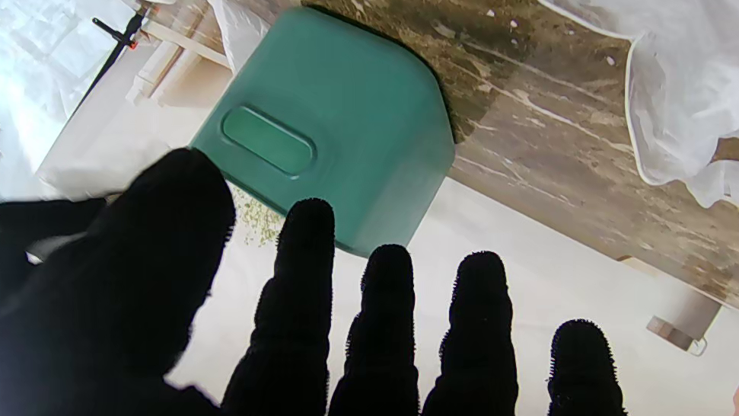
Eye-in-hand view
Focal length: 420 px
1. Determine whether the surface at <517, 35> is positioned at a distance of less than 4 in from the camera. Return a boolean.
False
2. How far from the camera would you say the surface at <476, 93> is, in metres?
0.309 m
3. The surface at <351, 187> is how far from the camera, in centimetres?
29.3 cm
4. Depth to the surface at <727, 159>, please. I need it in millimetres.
210 mm
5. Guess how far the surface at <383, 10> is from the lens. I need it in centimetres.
27.1 cm
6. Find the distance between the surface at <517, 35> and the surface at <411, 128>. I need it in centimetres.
10.8 cm
